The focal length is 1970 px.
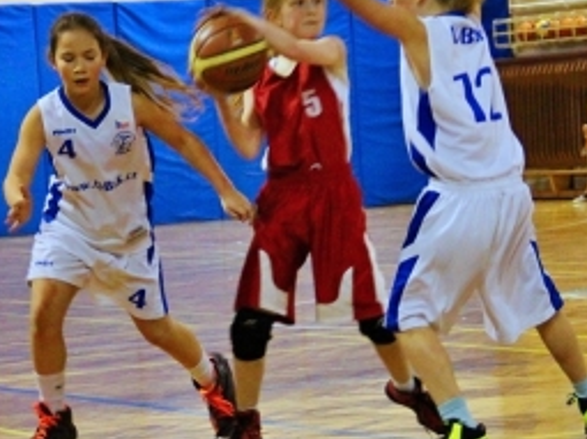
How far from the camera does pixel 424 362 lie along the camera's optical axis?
536 cm

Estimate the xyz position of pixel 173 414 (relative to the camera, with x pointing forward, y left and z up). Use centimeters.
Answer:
(668, 41, -66)

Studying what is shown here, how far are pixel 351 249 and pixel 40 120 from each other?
1.01 m

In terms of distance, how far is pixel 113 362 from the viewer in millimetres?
8527

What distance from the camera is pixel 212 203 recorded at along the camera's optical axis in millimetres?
24024

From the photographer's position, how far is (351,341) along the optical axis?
8792mm

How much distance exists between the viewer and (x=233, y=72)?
19.8 ft

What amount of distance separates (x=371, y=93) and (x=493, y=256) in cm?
1940

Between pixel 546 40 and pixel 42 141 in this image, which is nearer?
pixel 42 141

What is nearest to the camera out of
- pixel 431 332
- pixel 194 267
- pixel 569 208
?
pixel 431 332

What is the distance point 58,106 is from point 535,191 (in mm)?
18398

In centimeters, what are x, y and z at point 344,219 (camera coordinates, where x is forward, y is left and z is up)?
(580, -15, 0)

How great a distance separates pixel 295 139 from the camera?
19.2ft

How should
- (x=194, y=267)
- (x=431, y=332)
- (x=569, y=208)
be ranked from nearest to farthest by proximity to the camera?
1. (x=431, y=332)
2. (x=194, y=267)
3. (x=569, y=208)

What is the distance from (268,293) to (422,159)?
2.03ft

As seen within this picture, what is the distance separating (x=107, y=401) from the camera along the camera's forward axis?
7.15m

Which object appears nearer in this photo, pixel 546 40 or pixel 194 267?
pixel 194 267

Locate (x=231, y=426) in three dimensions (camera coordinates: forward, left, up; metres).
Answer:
(5.73, 0.18, -0.60)

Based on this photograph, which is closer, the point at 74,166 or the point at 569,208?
the point at 74,166

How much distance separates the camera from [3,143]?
22.9 m

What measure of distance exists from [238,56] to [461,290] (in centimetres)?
110

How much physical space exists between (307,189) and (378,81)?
19.1m

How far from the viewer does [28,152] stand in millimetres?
5898
